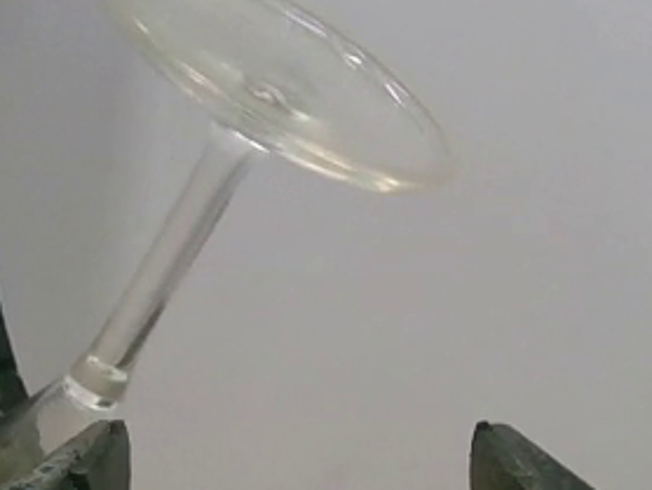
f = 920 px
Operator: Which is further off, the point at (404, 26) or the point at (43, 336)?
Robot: the point at (43, 336)
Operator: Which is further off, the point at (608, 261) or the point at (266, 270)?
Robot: the point at (266, 270)
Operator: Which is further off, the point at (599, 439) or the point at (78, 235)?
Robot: the point at (78, 235)
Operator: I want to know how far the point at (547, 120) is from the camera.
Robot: roughly 45.3 cm
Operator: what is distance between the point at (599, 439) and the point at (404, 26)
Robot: roughly 23.9 cm
